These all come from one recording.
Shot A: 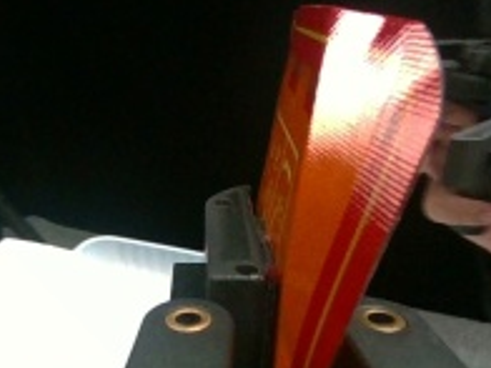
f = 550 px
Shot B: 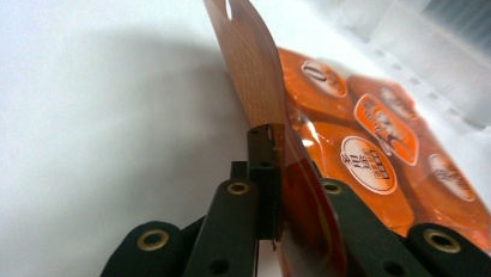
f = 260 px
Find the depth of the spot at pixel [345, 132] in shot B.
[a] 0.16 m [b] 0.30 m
a
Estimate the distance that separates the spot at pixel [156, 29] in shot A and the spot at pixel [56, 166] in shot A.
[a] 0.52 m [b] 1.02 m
a
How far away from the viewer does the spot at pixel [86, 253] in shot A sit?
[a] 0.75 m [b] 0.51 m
b
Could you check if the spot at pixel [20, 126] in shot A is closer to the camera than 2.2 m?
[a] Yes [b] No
a
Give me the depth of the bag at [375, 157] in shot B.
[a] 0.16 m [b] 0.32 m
a
